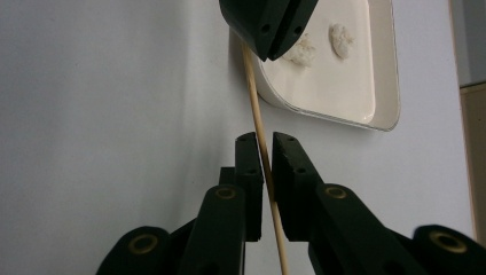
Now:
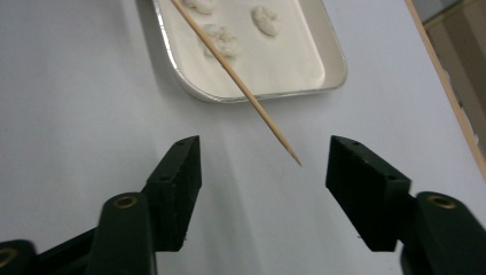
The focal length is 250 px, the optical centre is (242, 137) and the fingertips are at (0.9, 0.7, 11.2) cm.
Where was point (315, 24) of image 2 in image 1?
[381, 61]
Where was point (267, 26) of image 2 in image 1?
[341, 47]
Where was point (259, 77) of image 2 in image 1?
[320, 94]
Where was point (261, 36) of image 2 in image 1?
[332, 54]
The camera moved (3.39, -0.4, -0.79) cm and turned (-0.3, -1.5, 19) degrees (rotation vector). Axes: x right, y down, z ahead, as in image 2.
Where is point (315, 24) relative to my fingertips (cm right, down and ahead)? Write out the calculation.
In image 1: (381, 61)
Lens distortion: small
Without the rotation = (381, 61) rotated by (0.3, 1.5, -19) degrees = (357, 16)
Parallax in x = 357 - 315 = 42 px
Pixels from centre = 357 - 242 = 115 px
Depth = (focal length × move right - pixels from centre × move ahead) / parallax = (250 × 3.39 - 115 × (-0.79)) / 42 = (847.5 - (-90.85)) / 42 = 938.35 / 42 = 22.3 cm
Right of the camera = (x - centre x) × depth / focal length = (315 - 242) × 22.3 / 250 = 6.5 cm
Down from the camera = (y - centre y) × depth / focal length = (24 - 137) × 22.3 / 250 = -10.1 cm
Offset = (right, down, depth) - fingertips = (6.5, -10.1, 22.3) - (0.9, 0.7, 11.2) = (5.6, -10.8, 11.1) cm
Between the fingers? no
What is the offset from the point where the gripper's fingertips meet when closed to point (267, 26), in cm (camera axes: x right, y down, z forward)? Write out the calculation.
In image 1: (341, 47)
Lens distortion: small
Without the rotation = (341, 47) rotated by (0.3, 1.5, -19) degrees = (313, 16)
Parallax in x = 313 - 267 = 46 px
Pixels from centre = 313 - 242 = 71 px
Depth = (focal length × move right - pixels from centre × move ahead) / parallax = (250 × 3.39 - 71 × (-0.79)) / 46 = (847.5 - (-56.09)) / 46 = 903.59 / 46 = 19.6 cm
Right of the camera = (x - centre x) × depth / focal length = (267 - 242) × 19.6 / 250 = 2.0 cm
Down from the camera = (y - centre y) × depth / focal length = (26 - 137) × 19.6 / 250 = -8.7 cm
Offset = (right, down, depth) - fingertips = (2.0, -8.7, 19.6) - (0.9, 0.7, 11.2) = (1.1, -9.4, 8.4) cm
Between the fingers? no
